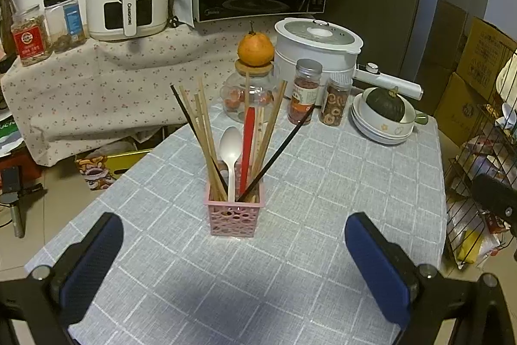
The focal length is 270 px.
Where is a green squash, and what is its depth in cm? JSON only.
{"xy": [384, 101], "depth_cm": 52.8}
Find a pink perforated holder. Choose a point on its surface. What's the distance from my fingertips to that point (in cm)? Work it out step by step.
Where the fingertips would meet: pixel (232, 210), depth ≈ 13.1 cm
Pink perforated holder: pixel (228, 218), depth ≈ 35.8 cm
Ahead = object depth - fingertip depth = 35.8 - 13.1 = 22.7 cm
Right of the fingertips ≈ -0.6 cm
Down from the fingertips ≈ 7.3 cm
Straight-line distance = sqrt(ahead^2 + right^2 + down^2) = sqrt(22.7^2 + (-0.6)^2 + 7.3^2) = 23.9 cm
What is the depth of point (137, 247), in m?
0.372
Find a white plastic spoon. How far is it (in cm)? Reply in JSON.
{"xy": [231, 140], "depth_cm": 35.8}
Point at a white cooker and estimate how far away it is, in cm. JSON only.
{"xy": [331, 45], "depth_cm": 55.0}
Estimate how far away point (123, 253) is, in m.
0.361
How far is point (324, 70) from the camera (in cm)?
57.6
